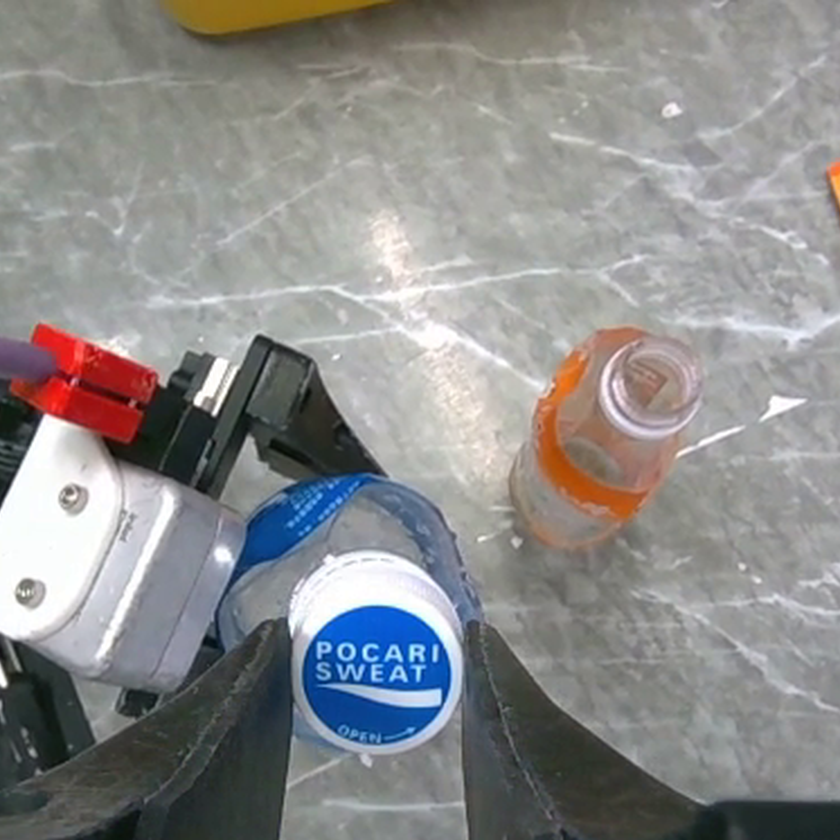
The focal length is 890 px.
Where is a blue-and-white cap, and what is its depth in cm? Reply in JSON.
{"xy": [377, 663], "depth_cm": 13.8}
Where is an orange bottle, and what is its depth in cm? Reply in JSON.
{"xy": [618, 406], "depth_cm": 27.3}
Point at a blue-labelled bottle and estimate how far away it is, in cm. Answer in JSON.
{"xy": [352, 557], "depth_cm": 15.1}
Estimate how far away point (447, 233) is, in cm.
49.5
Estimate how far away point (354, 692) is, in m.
0.139
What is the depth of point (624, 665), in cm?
47.5
